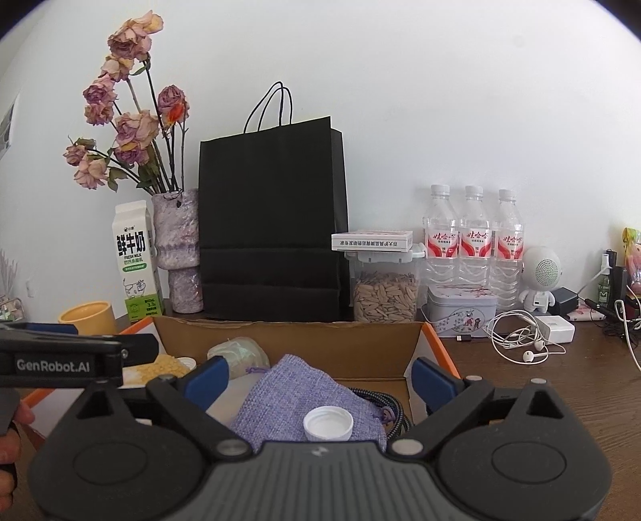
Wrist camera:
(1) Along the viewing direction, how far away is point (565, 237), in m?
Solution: It's 0.430 m away.
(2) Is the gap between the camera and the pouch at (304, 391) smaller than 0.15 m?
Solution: no
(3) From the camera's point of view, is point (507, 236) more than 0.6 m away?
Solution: no
